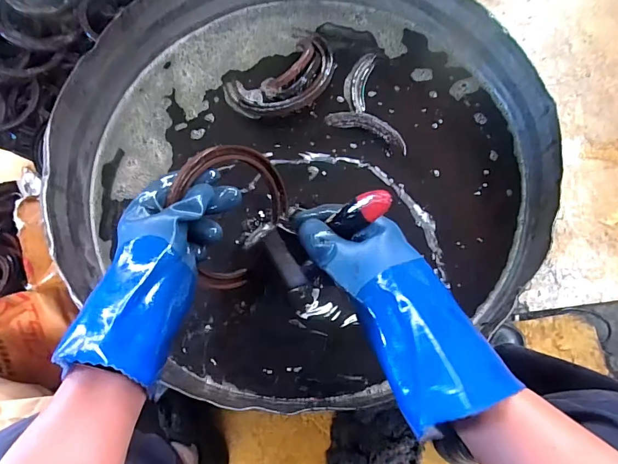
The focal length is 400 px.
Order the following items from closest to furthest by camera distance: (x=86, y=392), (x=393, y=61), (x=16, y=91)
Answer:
(x=86, y=392) → (x=393, y=61) → (x=16, y=91)

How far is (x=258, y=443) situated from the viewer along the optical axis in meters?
0.690

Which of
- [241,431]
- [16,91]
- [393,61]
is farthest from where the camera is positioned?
[16,91]

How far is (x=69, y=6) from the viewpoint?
0.766m

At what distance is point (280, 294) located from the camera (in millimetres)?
464

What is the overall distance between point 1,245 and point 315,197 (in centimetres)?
54.9

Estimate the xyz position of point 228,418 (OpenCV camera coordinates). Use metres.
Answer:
(-0.142, 0.330, 0.700)

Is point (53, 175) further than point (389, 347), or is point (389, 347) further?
point (53, 175)

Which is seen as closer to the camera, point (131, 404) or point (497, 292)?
point (131, 404)

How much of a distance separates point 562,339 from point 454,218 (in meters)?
0.406

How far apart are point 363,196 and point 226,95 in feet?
0.983

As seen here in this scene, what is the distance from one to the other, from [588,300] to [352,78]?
1.941 feet

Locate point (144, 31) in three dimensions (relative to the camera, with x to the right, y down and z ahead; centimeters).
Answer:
(-20.8, -25.4, 50.3)

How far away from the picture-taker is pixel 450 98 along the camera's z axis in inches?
20.82

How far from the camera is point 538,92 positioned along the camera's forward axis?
46.3 cm

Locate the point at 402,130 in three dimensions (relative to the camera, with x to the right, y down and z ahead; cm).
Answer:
(12.3, -13.4, 52.0)

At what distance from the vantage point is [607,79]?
2.778ft

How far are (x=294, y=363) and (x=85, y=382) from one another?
22.5cm

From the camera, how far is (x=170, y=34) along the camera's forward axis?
21.14 inches

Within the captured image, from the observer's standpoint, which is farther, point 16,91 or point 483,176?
point 16,91

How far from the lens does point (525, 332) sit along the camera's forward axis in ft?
2.361

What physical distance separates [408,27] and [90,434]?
0.589 meters

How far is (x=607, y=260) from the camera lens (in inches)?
29.07
